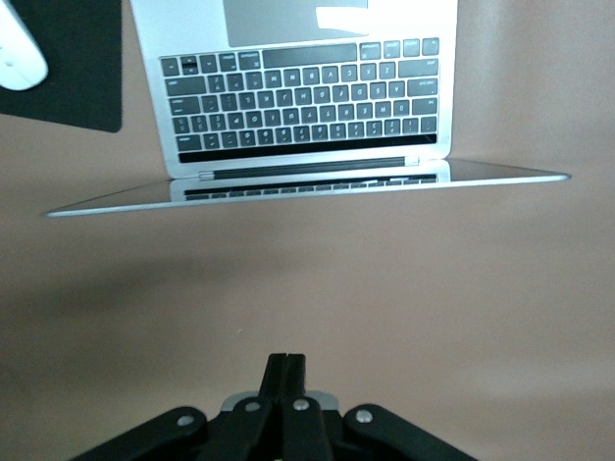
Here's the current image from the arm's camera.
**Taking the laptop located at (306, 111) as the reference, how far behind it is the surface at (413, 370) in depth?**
11.8 centimetres

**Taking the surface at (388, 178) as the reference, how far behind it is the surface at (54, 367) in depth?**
12.7 centimetres

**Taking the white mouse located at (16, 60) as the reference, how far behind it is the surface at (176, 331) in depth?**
12.6 centimetres

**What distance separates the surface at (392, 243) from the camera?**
44.2 centimetres

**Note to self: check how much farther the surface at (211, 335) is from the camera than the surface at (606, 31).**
11.9 centimetres

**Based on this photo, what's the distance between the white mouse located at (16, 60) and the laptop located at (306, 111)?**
27.6 centimetres

